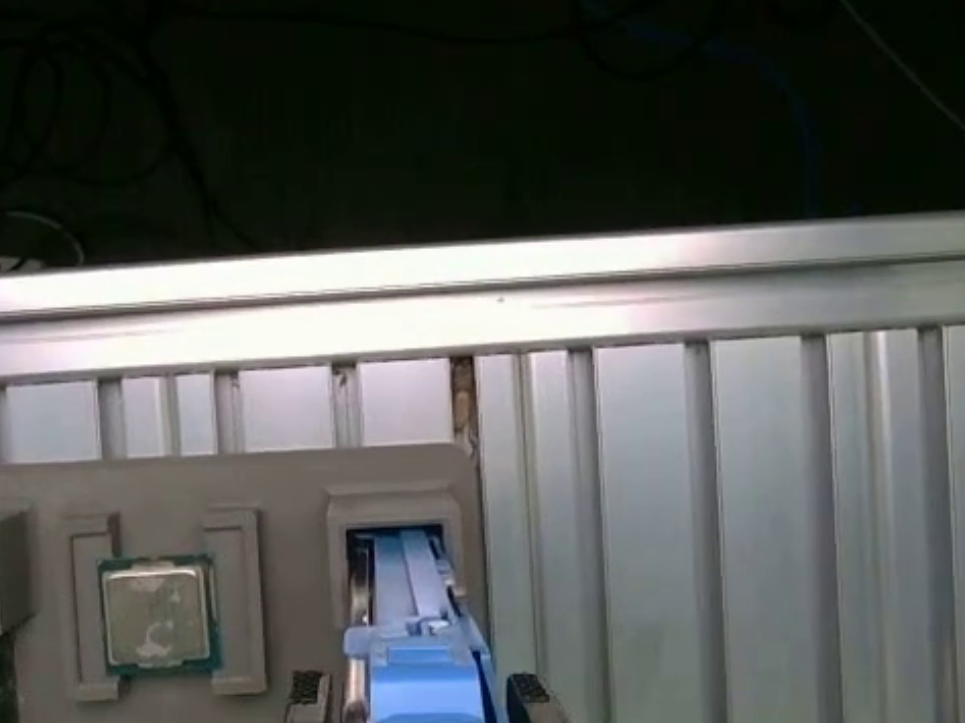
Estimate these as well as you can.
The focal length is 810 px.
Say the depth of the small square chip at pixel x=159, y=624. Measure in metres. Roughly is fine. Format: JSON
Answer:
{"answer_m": 0.25}
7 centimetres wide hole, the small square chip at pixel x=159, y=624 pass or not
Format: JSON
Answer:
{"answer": true}
